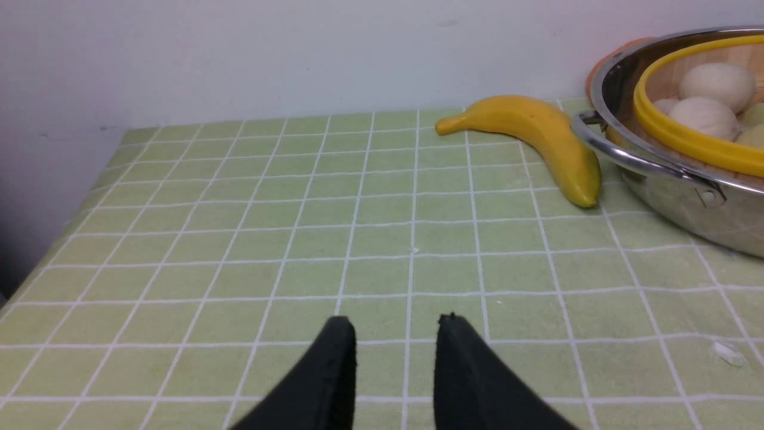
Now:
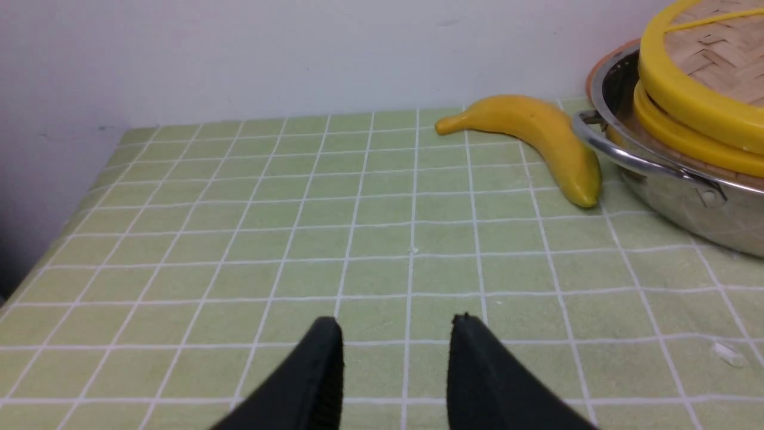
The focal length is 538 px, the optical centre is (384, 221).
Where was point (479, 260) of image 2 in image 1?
[479, 259]
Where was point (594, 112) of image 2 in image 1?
[594, 113]
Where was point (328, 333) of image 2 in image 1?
on the gripper
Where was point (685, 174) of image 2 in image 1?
[684, 174]
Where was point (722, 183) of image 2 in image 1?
[721, 182]
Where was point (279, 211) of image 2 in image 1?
[280, 211]
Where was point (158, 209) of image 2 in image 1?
[159, 209]
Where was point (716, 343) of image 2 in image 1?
[716, 342]
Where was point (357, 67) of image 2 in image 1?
[358, 67]
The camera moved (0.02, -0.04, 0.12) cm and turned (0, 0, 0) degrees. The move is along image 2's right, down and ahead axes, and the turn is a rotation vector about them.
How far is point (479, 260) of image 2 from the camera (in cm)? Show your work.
Match in image 1: (479, 259)
Lens distortion: small
Corrected for the turn = (479, 259) rotated by (0, 0, 0) degrees = (479, 259)
Parallax in y = 259 − 260 = -1 px, too small to triangulate
Depth by eye ≈ 37.5 cm
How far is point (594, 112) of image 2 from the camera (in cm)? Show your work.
Match in image 1: (594, 113)
Lens distortion: small
Corrected for the turn = (594, 113) rotated by (0, 0, 0) degrees = (594, 113)
Parallax in y = 113 − 112 = 1 px, too small to triangulate
Depth by eye ≈ 40.1 cm
